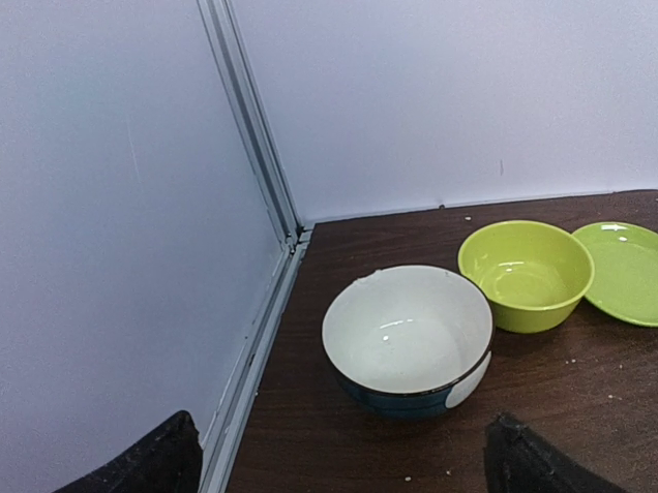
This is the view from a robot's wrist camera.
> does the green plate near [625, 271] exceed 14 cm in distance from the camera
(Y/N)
Y
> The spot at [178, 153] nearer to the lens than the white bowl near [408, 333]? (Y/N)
N
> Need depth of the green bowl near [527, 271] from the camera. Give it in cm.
Maybe 28.4 cm.
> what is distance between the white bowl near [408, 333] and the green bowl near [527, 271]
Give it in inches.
Somewhere around 5.3 in.
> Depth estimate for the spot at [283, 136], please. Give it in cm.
The depth is 46.2 cm.
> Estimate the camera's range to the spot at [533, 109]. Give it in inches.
Somewhere near 14.6 in.
